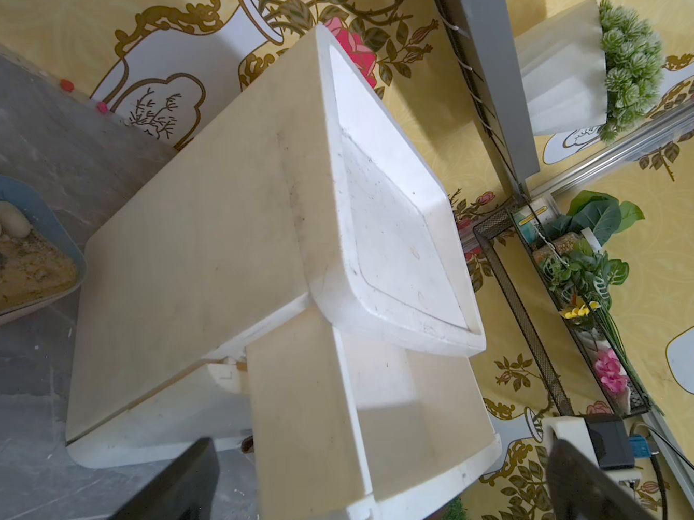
Prompt: What's the distance from my viewpoint to pixel (23, 53)?
Response: approx. 0.393 meters

Prompt: Pixel (537, 8) or pixel (659, 157), farther from camera?
Response: pixel (659, 157)

Prompt: How far is pixel (659, 157) to pixel (537, 8)?
Response: approx. 0.497 meters

Prompt: How far is pixel (679, 144) from where the picture was taken?
Response: approx. 0.686 meters

